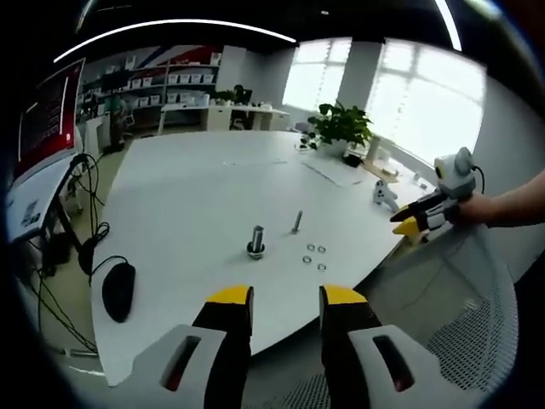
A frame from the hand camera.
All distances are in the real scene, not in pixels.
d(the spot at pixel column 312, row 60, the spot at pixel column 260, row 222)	4245 millimetres
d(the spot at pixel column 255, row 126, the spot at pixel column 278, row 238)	3688 millimetres
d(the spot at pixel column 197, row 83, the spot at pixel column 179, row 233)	5202 millimetres
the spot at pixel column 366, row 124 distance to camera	956 millimetres
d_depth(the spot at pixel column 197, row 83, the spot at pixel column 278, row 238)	3239 millimetres
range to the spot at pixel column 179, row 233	339 millimetres
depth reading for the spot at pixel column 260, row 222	428 millimetres
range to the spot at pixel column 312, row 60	2982 millimetres
